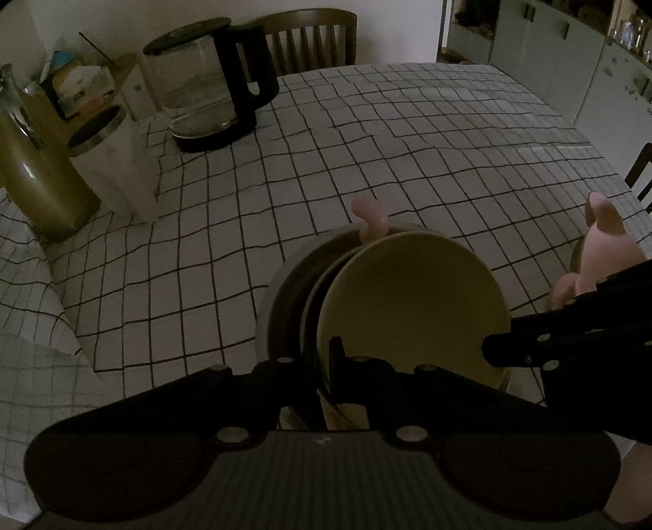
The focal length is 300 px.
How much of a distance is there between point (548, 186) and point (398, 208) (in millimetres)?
250

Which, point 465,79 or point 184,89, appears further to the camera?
point 465,79

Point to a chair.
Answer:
[313,39]

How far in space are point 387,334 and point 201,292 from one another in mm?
187

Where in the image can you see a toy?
(602,244)

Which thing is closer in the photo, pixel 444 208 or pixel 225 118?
pixel 444 208

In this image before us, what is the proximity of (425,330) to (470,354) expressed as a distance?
1.33 inches

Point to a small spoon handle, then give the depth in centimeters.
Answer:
[368, 217], 20.4 centimeters

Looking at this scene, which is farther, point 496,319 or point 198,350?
point 198,350

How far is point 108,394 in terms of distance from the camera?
22.7 cm

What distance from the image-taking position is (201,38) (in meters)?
0.263

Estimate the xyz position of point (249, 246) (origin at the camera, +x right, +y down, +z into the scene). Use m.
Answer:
(-0.075, -0.026, 0.305)

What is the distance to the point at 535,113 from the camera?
1.484 feet

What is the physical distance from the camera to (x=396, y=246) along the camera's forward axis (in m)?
0.169

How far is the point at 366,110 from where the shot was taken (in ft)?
1.408

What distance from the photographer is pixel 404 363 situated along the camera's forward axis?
0.181 meters

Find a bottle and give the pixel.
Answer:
(32, 171)

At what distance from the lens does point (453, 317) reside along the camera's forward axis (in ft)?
0.584

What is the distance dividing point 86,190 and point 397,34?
1.302 meters

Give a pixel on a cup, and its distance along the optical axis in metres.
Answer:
[114,162], 0.251 metres

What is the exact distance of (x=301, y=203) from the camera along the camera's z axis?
333 mm

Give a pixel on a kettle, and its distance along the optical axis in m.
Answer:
(212,82), 0.324 m

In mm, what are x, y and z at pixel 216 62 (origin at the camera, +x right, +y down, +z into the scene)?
(-133, -262, 301)
